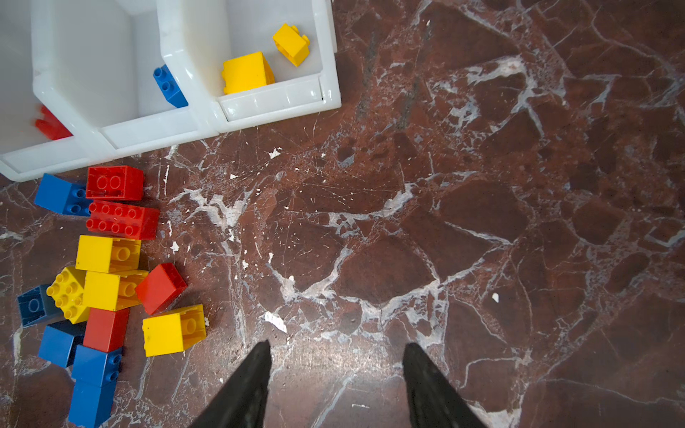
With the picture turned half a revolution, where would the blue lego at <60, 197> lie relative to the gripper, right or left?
Right
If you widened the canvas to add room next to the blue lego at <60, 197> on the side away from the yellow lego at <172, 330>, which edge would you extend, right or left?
Left
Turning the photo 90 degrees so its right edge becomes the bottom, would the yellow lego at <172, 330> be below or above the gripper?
Above
